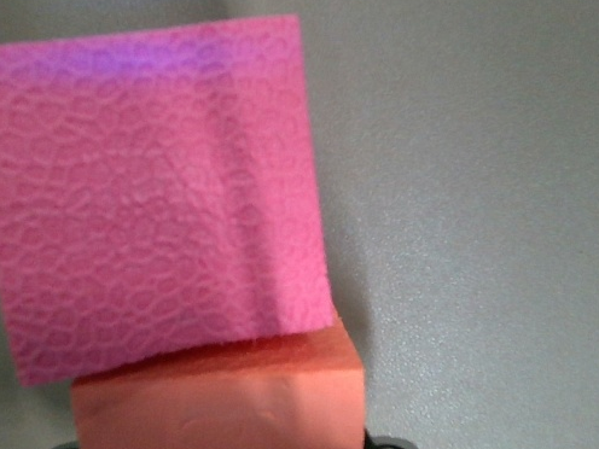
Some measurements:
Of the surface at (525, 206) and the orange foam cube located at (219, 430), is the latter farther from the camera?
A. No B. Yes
A. No
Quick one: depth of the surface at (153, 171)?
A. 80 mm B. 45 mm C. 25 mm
A. 80 mm
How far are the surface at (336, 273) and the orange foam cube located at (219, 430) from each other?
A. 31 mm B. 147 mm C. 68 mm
C. 68 mm
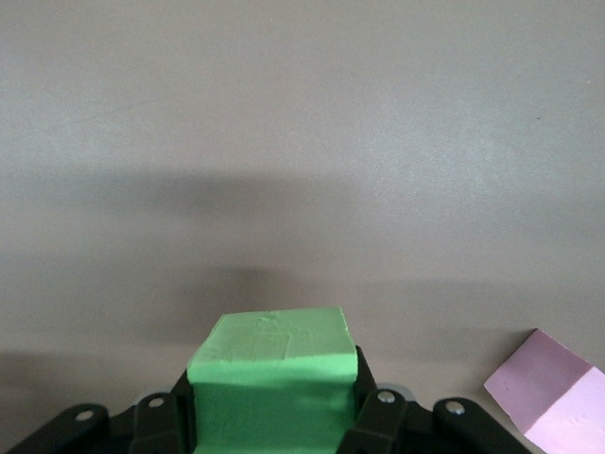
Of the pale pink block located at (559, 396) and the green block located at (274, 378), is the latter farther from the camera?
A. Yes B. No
B. No
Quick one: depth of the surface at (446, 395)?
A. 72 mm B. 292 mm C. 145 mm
B. 292 mm
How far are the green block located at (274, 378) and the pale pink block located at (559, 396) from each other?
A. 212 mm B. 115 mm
A. 212 mm
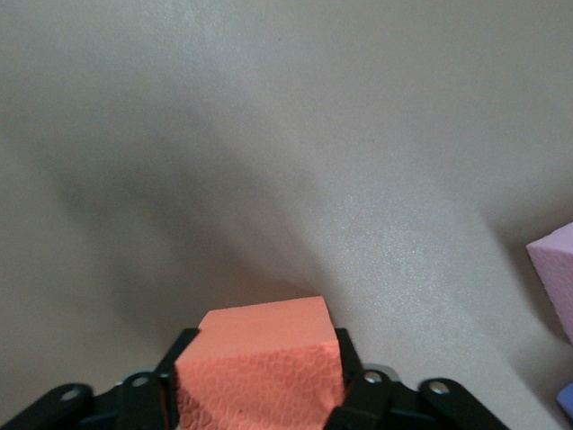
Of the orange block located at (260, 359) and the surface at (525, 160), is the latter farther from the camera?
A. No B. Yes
B. Yes
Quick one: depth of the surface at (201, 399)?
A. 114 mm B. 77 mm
A. 114 mm
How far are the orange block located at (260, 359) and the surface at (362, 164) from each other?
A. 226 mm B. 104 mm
B. 104 mm
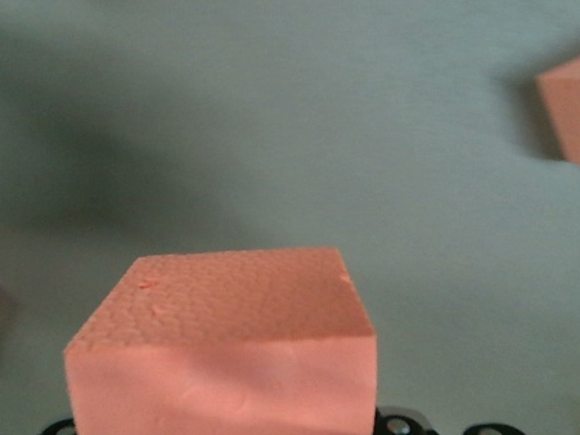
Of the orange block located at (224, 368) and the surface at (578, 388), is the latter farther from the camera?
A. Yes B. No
A. Yes
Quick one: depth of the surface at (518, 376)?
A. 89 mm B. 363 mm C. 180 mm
B. 363 mm
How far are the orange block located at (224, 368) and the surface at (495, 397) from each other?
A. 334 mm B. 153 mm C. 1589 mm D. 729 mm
A. 334 mm
